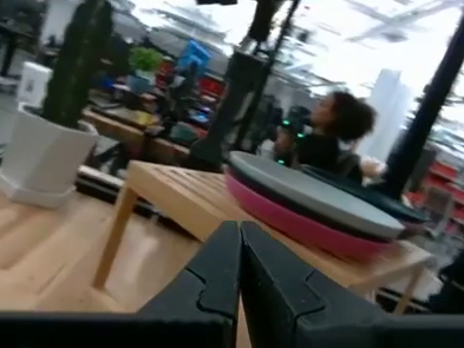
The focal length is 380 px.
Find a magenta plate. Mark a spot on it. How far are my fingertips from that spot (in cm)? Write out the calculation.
Where the fingertips would meet: at (243, 238), depth ≈ 11.0 cm
Magenta plate: at (296, 216), depth ≈ 34.3 cm
Ahead = object depth − fingertip depth = 34.3 − 11.0 = 23.3 cm
Right of the fingertips ≈ 7.0 cm
Down from the fingertips ≈ 2.1 cm
Straight-line distance = √(ahead² + right² + down²) = √(23.3² + 7.0² + 2.1²) = 24.4 cm
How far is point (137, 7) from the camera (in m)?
4.98
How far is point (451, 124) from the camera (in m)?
4.45
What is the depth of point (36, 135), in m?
0.59
